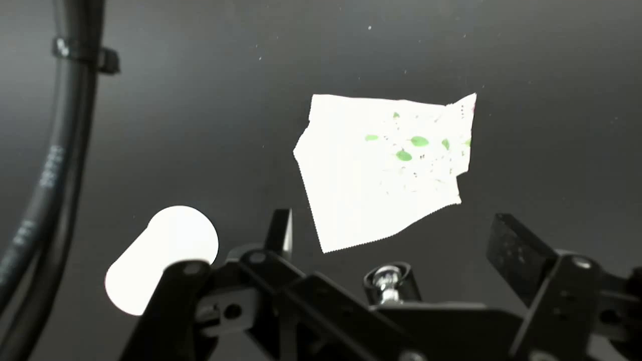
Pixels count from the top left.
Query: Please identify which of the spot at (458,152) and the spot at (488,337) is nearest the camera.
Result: The spot at (488,337).
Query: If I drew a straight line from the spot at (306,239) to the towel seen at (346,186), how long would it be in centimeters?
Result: Around 8.3 centimetres.
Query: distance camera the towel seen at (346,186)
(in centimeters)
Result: Around 43.0 centimetres.
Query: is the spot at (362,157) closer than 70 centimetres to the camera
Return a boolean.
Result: True
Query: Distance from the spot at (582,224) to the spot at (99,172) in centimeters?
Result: Around 57.5 centimetres.
